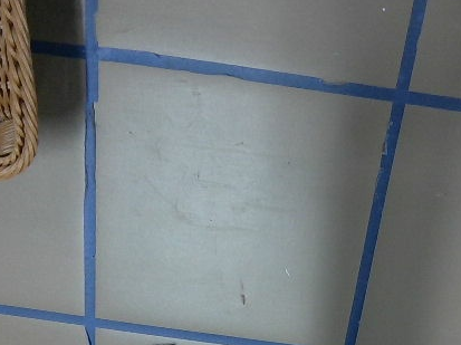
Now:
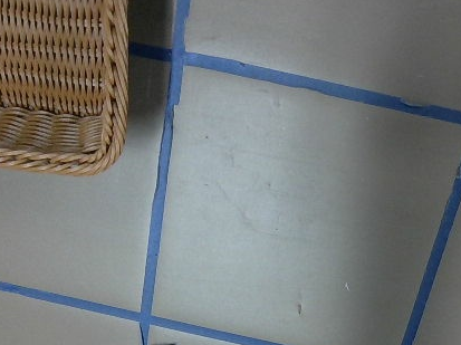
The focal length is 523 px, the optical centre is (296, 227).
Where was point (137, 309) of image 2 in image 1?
[81, 313]
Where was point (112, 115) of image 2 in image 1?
[21, 116]
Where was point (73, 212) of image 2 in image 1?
[4, 219]
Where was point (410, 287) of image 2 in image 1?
[350, 268]
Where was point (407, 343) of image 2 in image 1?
[354, 324]
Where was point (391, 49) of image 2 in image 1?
[304, 30]
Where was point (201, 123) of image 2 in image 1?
[123, 118]
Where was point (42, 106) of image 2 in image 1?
out of view
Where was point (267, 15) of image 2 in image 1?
[176, 4]
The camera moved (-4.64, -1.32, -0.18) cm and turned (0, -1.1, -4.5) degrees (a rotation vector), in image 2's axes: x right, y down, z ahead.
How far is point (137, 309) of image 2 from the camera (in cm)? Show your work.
Match in image 1: (81, 313)
Lens distortion: small
Corrected for the turn = (81, 313) rotated by (0, 1.1, 4.5) degrees = (87, 296)
Disparity in x = 87 − 137 = -50 px
Pixels from centre = 87 − 296 = -209 px
Depth = (focal length × move right − pixels from centre × move ahead) ÷ disparity = (523 × (-4.64) − (-209) × (-0.18)) ÷ (-50) = (-2426.72 − 37.62) ÷ (-50) = -2464.34 ÷ (-50) = 49.3 cm
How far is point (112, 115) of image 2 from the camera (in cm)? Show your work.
Match in image 1: (21, 116)
Lens distortion: small
Corrected for the turn = (21, 116) rotated by (0, 1.1, 4.5) degrees = (43, 96)
Disparity in x = 43 − 112 = -69 px
Pixels from centre = 43 − 296 = -253 px
Depth = (focal length × move right − pixels from centre × move ahead) ÷ disparity = (523 × (-4.64) − (-253) × (-0.18)) ÷ (-69) = (-2426.72 − 45.54) ÷ (-69) = -2472.26 ÷ (-69) = 35.8 cm
